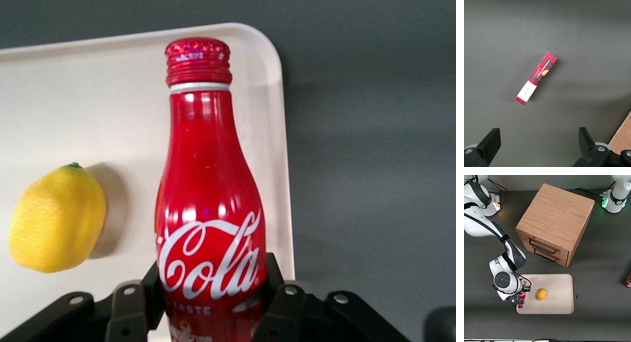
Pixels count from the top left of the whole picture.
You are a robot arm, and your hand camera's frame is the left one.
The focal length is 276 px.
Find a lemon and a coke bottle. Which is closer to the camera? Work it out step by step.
Lemon: at (58, 218), depth ≈ 17.7 cm
Coke bottle: at (207, 206), depth ≈ 10.4 cm
Compare the depths: 10.4 < 17.7
Answer: coke bottle
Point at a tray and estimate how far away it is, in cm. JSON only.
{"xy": [86, 92], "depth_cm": 21.1}
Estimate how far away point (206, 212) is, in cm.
10.4
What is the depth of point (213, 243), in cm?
10.4
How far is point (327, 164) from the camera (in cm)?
21.2
